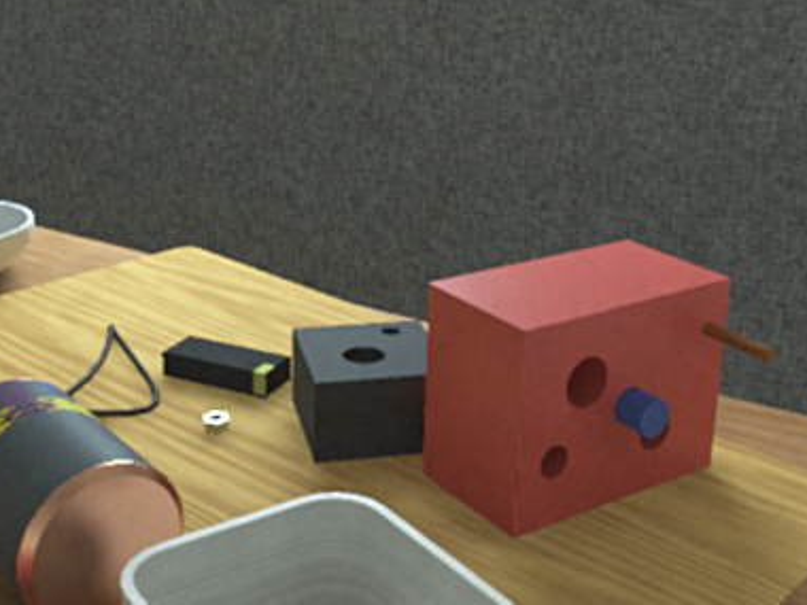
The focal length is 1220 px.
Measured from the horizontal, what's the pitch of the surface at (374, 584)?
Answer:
About 90°.
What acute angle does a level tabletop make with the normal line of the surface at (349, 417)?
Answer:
About 0°.
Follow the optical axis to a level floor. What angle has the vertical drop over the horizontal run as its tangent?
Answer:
About 21°.
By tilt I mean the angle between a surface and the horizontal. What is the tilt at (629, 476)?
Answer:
About 90°.
